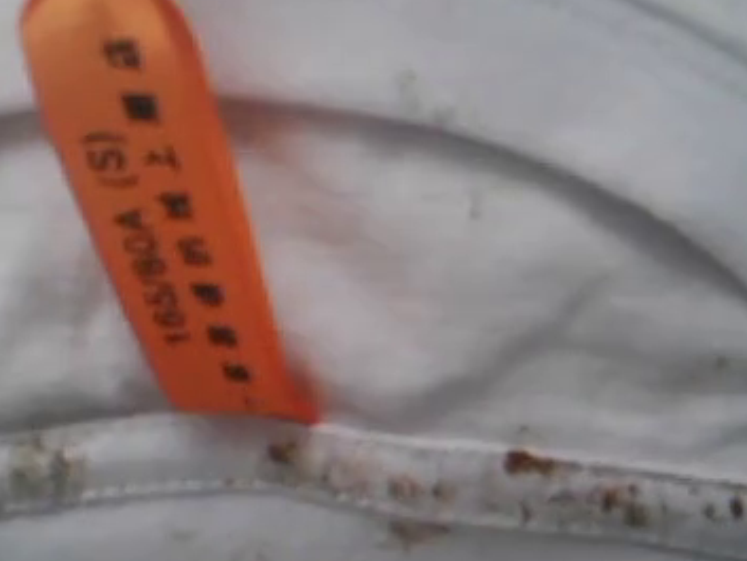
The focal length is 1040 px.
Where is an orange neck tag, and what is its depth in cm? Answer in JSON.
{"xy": [153, 185], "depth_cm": 9.5}
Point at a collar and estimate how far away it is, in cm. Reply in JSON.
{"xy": [375, 504], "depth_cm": 11.5}
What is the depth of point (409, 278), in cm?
10.7
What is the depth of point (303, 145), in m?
0.105
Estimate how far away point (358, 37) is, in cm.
10.1
